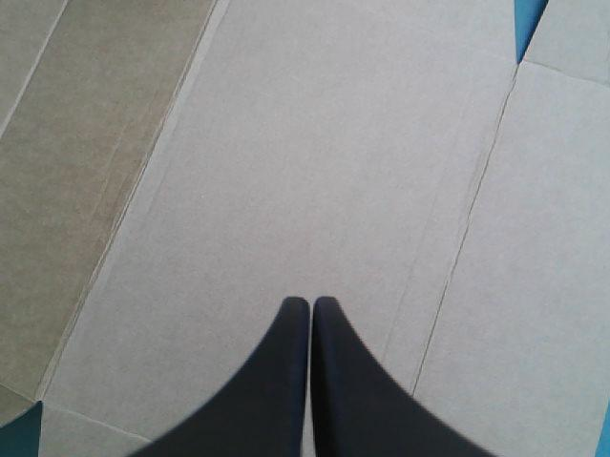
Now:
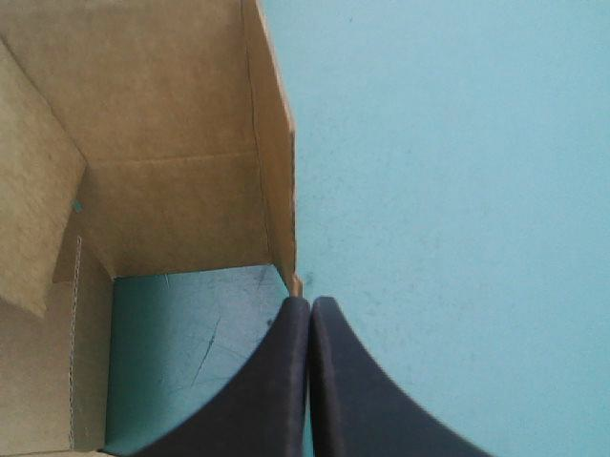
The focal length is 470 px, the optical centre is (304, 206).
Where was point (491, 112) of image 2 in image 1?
out of view
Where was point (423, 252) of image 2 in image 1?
out of view
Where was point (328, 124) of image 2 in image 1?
out of view
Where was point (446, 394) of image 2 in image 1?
out of view
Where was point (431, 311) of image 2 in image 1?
out of view
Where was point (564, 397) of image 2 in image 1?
out of view
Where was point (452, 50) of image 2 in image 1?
out of view
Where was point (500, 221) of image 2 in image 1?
out of view
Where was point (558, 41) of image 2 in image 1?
out of view
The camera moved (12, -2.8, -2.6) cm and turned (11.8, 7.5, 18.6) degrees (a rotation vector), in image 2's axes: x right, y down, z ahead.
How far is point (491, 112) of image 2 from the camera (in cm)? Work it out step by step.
Same point in image 1: out of view, so can't triangulate
Estimated depth ≈ 36.0 cm
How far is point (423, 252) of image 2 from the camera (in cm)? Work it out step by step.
Same point in image 1: out of view, so can't triangulate
Estimated depth ≈ 32.1 cm
